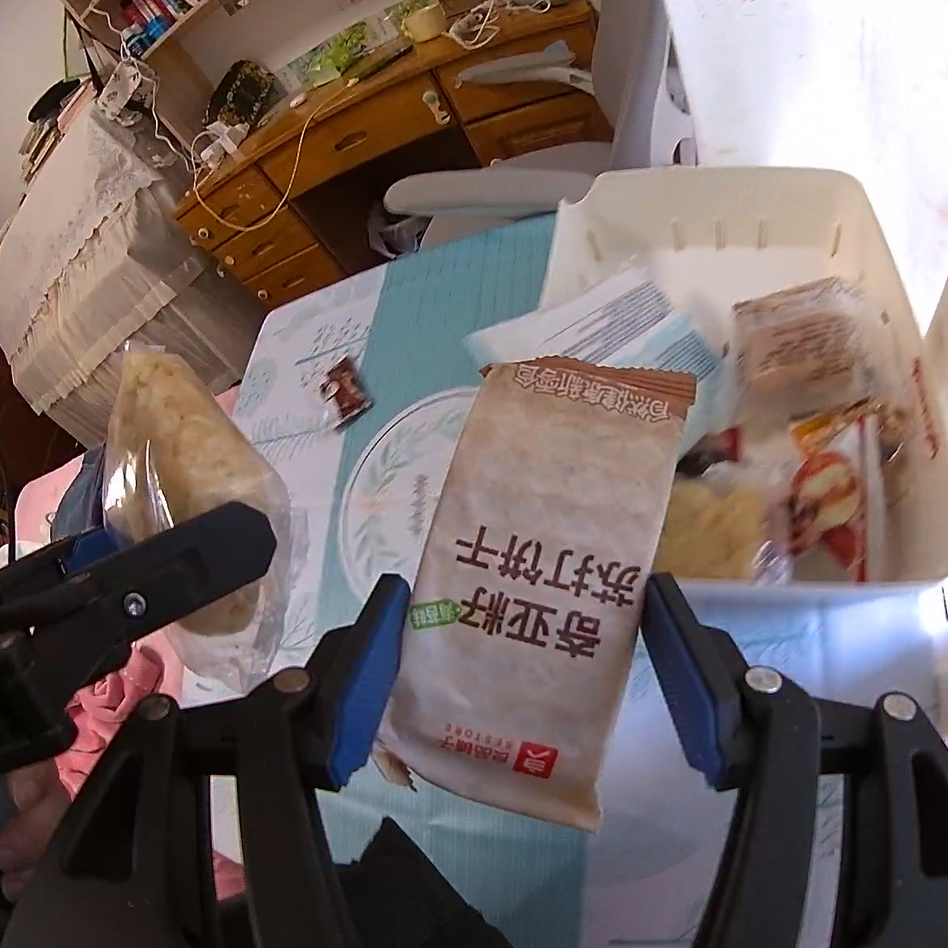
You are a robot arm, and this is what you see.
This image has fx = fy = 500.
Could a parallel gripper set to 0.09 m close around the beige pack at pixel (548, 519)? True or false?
True.

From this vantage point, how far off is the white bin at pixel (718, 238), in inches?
14.7 in.

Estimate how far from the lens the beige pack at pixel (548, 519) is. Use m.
0.113 m.

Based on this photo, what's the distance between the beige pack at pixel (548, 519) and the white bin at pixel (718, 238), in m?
0.365 m.

